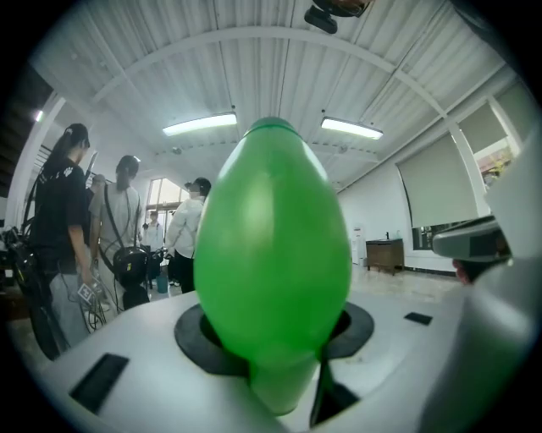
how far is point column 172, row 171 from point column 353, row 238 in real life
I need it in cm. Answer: Point column 172, row 171 lies at a distance from point column 353, row 238 of about 609.5 centimeters.
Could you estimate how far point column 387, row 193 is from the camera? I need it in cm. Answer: Seen from the camera, point column 387, row 193 lies at a depth of 279.0 centimeters.
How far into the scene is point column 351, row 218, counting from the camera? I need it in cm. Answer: From where the picture was taken, point column 351, row 218 is about 420.4 centimeters away.
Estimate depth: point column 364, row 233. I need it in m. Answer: From the lens, point column 364, row 233 is about 3.642 meters away.
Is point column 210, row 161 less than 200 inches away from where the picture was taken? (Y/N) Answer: Y
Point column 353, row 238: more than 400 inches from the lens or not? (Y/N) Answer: N
